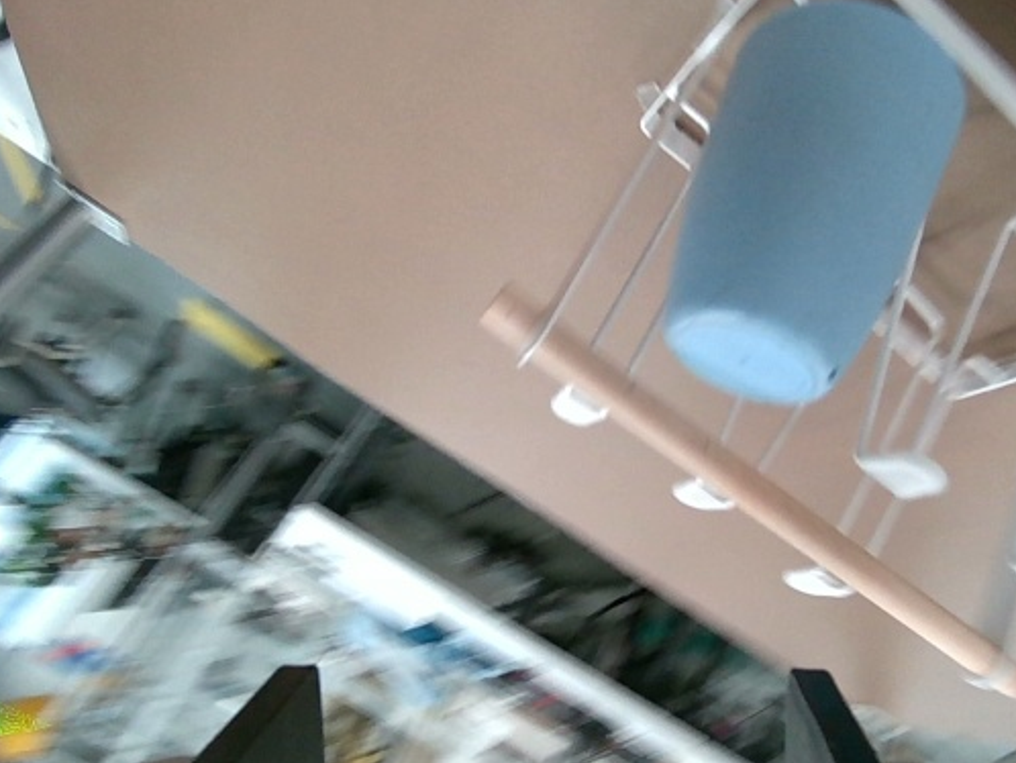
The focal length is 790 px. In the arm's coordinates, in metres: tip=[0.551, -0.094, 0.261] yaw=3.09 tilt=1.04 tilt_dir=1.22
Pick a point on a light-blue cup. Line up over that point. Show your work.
Light-blue cup: at (813, 202)
Where the gripper would land: (742, 330)
Offset right in the image ≈ 0.004 m
Offset up in the image ≈ 0.016 m
Image right, in the arm's axes = (cos(yaw), sin(yaw)) = (cos(3.09), sin(3.09)) = (-0.999, 0.052)
Image up, in the arm's axes = (-sin(yaw), cos(yaw)) = (-0.052, -0.999)
Move = offset right × image right + offset up × image up = 0.004 × (-0.999, 0.052) + 0.016 × (-0.052, -0.999) = (-0.005, -0.016) m
Target = tip + move = (0.551, -0.094) + (-0.005, -0.016) = (0.546, -0.110) m
Length of the move = √((-0.005)² + (-0.016)²) = 0.017 m
Lined up before the move (within 0.02 m)? 0.017 < 0.02, so yes
